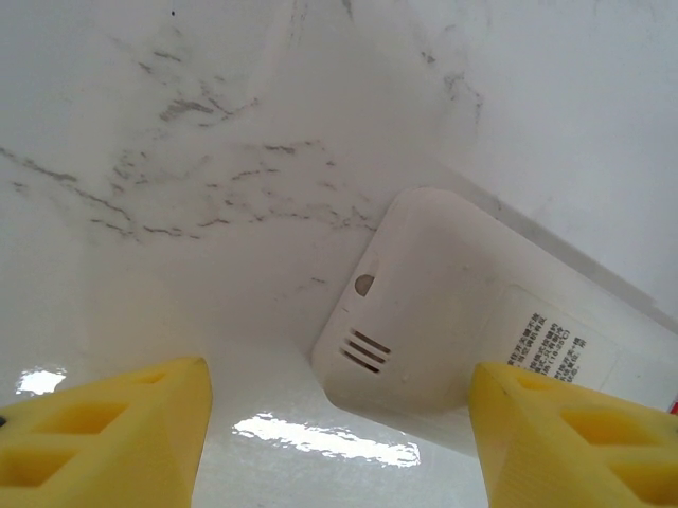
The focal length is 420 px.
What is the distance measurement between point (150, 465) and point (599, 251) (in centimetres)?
12.3

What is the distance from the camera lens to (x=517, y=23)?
3.91 inches

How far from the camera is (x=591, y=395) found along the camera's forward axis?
75 millimetres

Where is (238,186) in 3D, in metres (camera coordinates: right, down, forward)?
(-0.021, -0.014, 0.089)

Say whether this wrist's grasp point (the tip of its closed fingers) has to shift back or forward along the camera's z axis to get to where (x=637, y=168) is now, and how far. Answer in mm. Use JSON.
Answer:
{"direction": "forward", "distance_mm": 22}

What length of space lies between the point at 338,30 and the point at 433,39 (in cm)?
2.3

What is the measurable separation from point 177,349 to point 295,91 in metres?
0.06

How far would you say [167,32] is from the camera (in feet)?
0.26

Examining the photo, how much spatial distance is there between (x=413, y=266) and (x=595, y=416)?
0.04 m

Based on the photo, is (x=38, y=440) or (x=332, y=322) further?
(x=332, y=322)

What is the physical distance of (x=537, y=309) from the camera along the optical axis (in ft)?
0.31

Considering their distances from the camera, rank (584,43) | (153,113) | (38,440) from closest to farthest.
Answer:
(38,440)
(153,113)
(584,43)

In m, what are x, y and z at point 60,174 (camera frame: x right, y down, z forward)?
(-0.054, -0.015, 0.080)

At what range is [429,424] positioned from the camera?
0.306 feet

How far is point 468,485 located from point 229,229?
10.1cm

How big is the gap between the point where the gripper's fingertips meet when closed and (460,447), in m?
0.03

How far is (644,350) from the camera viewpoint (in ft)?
0.34

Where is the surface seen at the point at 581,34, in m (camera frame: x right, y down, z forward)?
(0.062, -0.056, 0.105)

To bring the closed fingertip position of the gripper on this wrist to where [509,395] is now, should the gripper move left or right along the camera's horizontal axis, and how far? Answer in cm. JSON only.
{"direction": "right", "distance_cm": 3.1}

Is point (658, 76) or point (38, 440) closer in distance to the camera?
point (38, 440)

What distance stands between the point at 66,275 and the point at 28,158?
0.077 feet

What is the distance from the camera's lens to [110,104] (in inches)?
3.15

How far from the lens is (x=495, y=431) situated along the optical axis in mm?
82

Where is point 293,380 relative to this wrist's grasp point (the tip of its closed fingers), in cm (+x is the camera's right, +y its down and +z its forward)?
(-1.2, 0.1, 0.5)

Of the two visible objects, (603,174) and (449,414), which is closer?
(449,414)

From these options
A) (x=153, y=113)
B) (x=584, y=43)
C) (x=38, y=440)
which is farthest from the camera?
(x=584, y=43)

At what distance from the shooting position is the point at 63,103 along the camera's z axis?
7.8 centimetres
